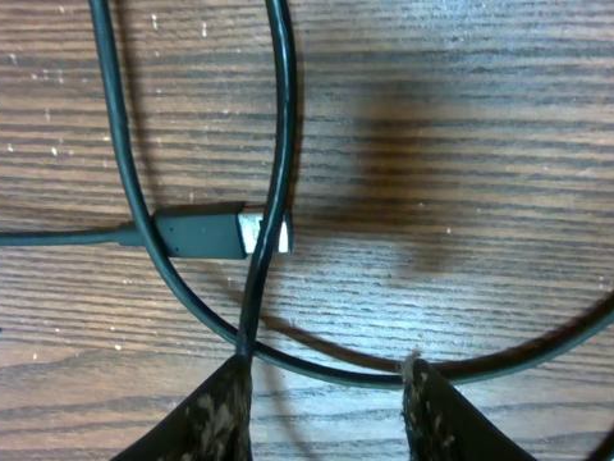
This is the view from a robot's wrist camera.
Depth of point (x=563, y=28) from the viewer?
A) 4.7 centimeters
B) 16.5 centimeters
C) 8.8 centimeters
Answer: C)
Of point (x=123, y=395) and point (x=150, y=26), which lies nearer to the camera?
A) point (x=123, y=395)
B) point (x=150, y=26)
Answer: B)
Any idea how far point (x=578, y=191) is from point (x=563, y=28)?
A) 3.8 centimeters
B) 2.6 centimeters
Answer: A)
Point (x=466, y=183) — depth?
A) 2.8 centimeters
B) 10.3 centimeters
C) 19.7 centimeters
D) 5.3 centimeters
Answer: B)
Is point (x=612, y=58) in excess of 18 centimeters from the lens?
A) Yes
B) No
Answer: B)
